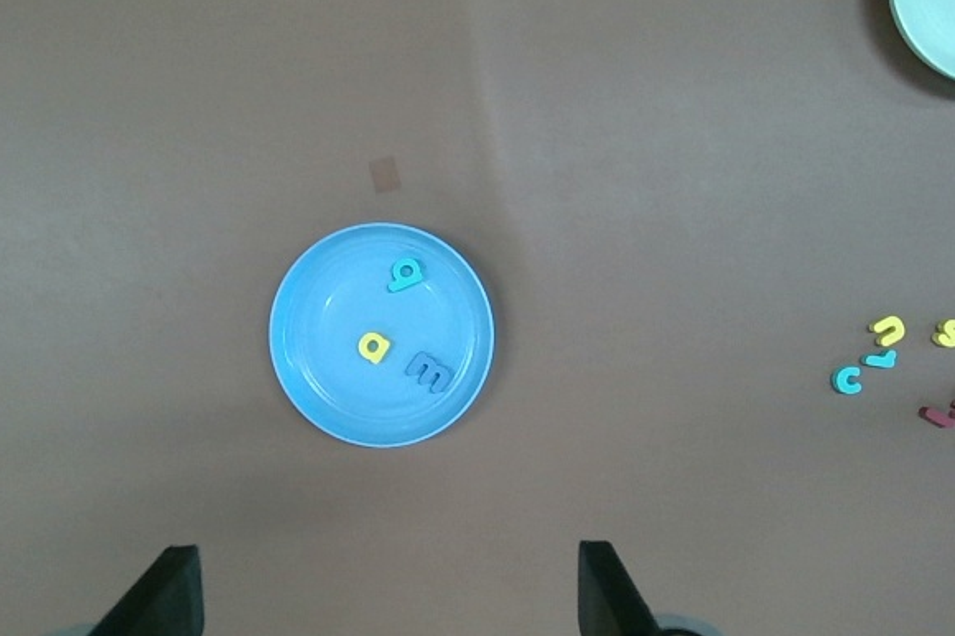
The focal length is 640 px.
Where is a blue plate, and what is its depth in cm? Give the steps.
Location: (316, 315)
Edges: (269, 335), (494, 335)
Apparent size = 494 - 269 = 225 px
Actual size ≈ 19.8 cm
Distance from the camera = focal length × actual size / apparent size = 640 × 19.8 / 225 = 56.3 cm
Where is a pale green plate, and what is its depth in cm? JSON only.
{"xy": [926, 2], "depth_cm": 54.3}
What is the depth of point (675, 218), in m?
0.569
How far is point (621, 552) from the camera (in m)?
0.594
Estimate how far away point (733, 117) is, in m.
0.562
